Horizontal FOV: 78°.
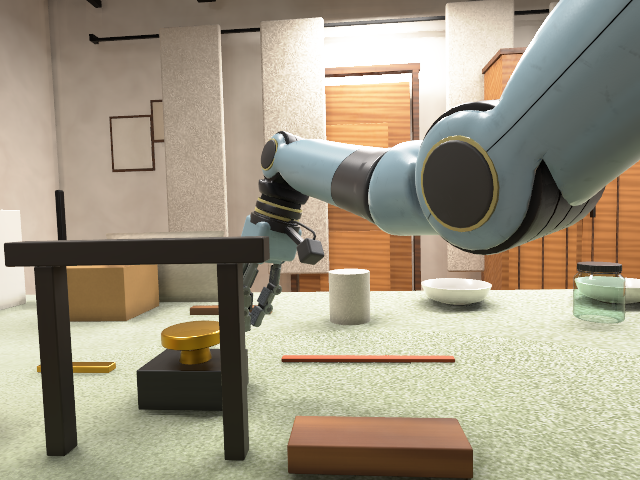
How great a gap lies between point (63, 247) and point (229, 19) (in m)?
3.884

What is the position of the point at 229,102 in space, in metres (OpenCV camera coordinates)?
(-0.847, -1.286, 3.713)

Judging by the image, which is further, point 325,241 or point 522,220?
point 325,241

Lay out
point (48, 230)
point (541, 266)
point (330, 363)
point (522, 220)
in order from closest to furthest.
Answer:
point (522, 220), point (330, 363), point (541, 266), point (48, 230)

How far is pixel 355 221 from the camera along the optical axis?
3.502m

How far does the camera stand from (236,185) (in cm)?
375.6

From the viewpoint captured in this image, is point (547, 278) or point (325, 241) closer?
point (547, 278)

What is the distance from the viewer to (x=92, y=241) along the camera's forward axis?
0.412 meters

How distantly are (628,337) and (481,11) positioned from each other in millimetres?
3302

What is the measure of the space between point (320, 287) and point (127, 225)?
1986 millimetres

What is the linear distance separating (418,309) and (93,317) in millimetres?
848

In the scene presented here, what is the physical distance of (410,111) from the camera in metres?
3.590

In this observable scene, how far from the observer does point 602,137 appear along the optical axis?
7.26 inches

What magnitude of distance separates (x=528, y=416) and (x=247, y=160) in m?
3.508

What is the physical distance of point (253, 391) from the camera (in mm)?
586

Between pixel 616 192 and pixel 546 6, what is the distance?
1.784m

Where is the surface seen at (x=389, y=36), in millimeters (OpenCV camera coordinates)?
(624, -1827, 3565)

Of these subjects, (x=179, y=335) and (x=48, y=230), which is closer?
(x=179, y=335)

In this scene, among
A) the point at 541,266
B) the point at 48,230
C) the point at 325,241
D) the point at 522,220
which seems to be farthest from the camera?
the point at 48,230

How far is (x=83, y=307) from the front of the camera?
1.020 m

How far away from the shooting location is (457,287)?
3.957 ft

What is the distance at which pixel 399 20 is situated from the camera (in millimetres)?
3385

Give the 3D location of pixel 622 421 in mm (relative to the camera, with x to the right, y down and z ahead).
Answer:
(364, 218, 478)
